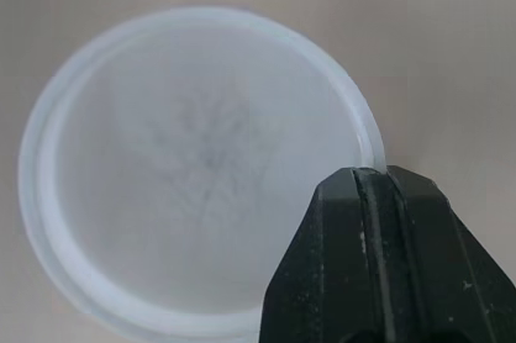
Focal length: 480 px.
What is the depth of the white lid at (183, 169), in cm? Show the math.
Actual size ≈ 7.1 cm
Edge pixels: (80, 307), (288, 30)
Size in the image = √((288 - 80)² + (307 - 30)²) = 346 px
Distance = focal length × actual size / size in the image = 480 × 7.1 / 346 = 9.8 cm
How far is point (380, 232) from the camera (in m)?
0.07
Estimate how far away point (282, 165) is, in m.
0.11
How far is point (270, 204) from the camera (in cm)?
11.1
